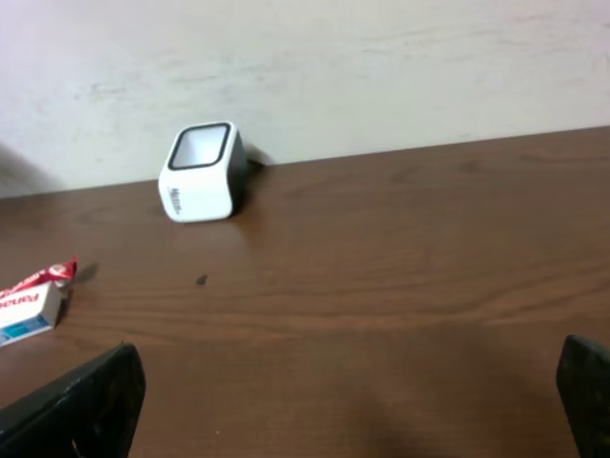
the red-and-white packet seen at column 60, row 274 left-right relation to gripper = left
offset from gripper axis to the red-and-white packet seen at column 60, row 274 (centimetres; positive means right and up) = [-29.4, -14.8]
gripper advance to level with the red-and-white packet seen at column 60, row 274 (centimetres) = 29.0
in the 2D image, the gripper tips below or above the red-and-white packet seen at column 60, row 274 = below
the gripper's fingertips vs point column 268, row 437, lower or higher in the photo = higher
